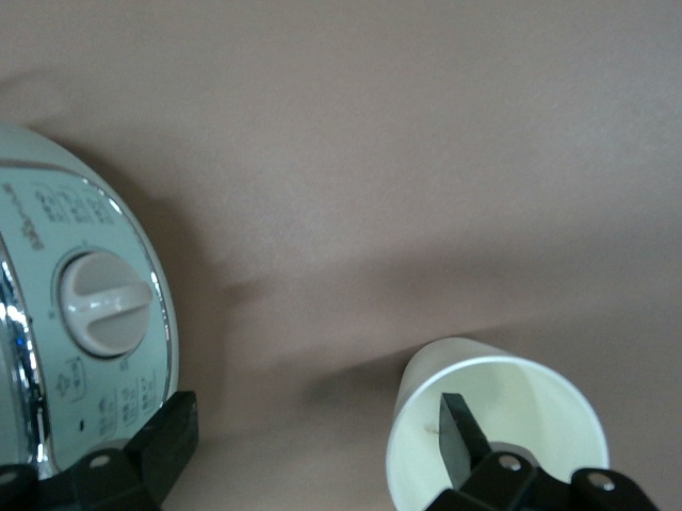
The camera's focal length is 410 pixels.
* **forward distance from fingertips along the gripper's pointing direction to the white cup at 524,405:** 0.04 m
* **L/R of the white cup at 524,405 w.r.t. gripper:** right
